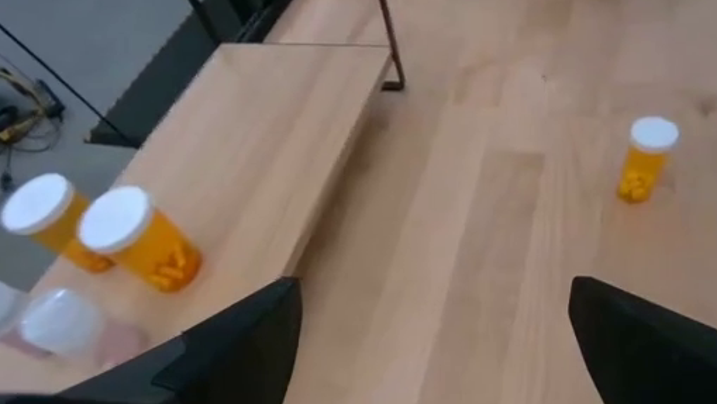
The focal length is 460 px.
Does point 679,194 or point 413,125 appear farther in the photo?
point 413,125

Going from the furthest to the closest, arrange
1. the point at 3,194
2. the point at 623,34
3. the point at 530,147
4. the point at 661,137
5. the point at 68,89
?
the point at 68,89 → the point at 3,194 → the point at 623,34 → the point at 530,147 → the point at 661,137

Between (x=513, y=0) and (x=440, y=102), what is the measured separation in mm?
167

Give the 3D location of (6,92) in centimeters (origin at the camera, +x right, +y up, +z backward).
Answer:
(-179.5, 55.8, -247.9)

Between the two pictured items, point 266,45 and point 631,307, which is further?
point 266,45

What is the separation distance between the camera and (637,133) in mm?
274

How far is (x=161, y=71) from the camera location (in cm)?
228.0

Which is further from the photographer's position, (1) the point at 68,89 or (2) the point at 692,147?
(1) the point at 68,89

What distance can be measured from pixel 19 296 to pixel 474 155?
335 mm

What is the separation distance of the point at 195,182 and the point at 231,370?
1.082ft

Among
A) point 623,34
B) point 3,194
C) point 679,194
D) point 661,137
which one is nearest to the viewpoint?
point 661,137

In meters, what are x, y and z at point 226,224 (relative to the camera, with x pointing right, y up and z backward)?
(-0.097, -0.017, -0.343)

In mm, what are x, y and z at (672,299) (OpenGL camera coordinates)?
(196, -60, -266)

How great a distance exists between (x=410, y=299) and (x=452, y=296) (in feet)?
0.10

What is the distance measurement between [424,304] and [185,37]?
2.48 meters

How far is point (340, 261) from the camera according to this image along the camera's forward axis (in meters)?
0.35

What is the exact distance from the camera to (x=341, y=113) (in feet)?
1.26

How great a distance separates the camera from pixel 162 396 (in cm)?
5.7

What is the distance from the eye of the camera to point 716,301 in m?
0.26

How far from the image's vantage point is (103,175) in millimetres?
1919

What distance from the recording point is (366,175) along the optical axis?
1.300ft

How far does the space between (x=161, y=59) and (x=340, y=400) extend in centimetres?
241.5

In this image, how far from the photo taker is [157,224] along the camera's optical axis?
0.942 feet
